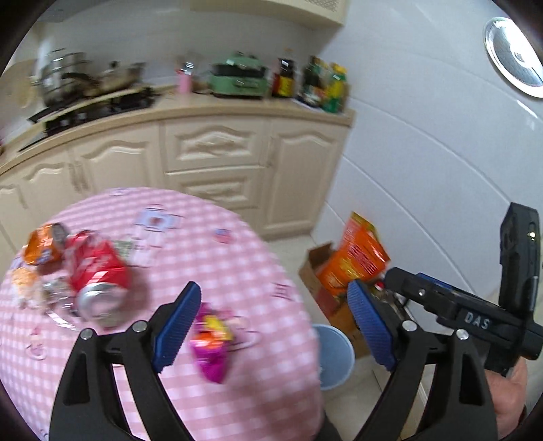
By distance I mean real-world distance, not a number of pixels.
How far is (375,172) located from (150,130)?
905 mm

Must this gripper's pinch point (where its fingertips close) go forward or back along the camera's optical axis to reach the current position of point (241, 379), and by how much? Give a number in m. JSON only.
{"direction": "forward", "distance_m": 0.034}

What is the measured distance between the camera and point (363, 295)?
9.5 cm

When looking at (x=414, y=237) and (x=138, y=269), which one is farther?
(x=414, y=237)

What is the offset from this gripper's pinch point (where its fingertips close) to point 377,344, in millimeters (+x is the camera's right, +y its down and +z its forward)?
(45, 16, -59)

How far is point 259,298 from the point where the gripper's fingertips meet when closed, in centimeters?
11.9

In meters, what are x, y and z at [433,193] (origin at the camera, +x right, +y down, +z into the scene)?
(0.556, -0.119, 0.562)

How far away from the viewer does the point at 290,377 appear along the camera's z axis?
172mm

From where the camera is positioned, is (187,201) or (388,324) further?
(187,201)

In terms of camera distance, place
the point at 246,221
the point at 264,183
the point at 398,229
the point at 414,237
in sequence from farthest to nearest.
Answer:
the point at 246,221, the point at 264,183, the point at 398,229, the point at 414,237

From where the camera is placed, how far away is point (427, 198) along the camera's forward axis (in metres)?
0.588

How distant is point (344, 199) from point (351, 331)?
2.102 feet

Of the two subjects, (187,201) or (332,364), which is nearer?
(187,201)

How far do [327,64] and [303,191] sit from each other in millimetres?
696

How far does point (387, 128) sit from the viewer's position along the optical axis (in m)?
0.684

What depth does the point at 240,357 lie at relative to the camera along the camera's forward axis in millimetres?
182

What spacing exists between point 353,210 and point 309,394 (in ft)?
3.043

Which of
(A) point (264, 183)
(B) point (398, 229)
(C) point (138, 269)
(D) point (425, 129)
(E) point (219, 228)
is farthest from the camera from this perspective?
(A) point (264, 183)

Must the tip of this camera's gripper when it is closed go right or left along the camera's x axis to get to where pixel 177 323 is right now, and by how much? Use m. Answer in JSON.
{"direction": "left", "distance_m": 0.042}

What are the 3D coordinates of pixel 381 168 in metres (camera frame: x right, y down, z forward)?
(0.453, -0.248, 0.765)

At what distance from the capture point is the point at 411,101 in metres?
0.543

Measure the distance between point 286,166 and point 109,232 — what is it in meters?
0.788

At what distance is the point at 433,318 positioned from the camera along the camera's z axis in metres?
0.574

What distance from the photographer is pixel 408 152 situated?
24.66 inches

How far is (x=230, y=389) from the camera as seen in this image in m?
0.154

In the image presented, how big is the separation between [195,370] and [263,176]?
842 millimetres

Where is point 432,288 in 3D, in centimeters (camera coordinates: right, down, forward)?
(10.8, 4.1, 10.7)
